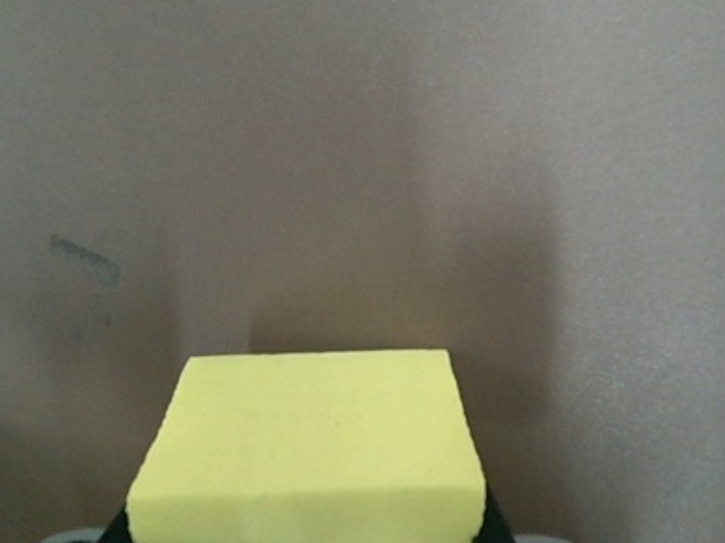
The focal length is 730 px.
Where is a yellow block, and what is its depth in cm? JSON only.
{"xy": [306, 501], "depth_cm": 12.3}
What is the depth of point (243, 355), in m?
0.17
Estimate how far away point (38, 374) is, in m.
0.19
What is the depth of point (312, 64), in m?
0.17
